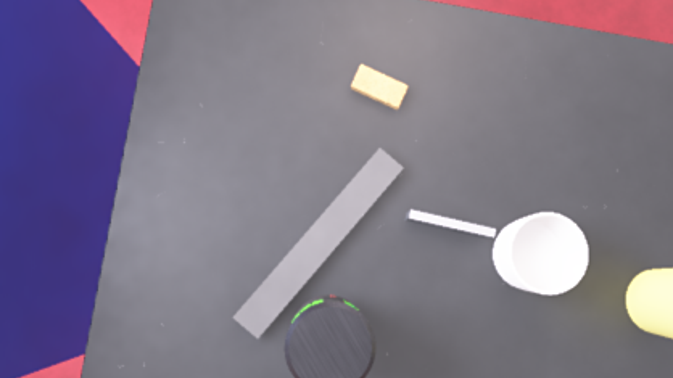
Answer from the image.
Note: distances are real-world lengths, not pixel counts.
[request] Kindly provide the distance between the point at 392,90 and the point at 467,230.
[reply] about 17 cm
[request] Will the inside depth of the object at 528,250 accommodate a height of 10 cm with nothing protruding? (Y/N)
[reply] N
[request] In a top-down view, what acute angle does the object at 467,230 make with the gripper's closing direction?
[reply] about 13°
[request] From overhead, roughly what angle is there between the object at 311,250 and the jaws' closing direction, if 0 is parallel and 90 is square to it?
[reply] about 49°
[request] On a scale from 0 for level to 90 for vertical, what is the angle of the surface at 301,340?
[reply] about 0°
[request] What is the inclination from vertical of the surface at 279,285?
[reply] about 90°
